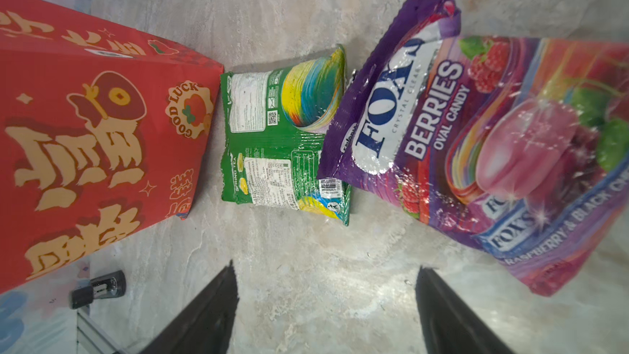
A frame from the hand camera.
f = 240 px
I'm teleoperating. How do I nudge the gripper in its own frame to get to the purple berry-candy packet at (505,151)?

Right 9.4 centimeters, up 2.7 centimeters, forward 4.8 centimeters

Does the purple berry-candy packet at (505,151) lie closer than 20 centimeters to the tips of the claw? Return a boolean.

True

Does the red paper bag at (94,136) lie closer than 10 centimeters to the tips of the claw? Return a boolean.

False

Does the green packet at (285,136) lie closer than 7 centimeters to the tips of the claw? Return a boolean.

False

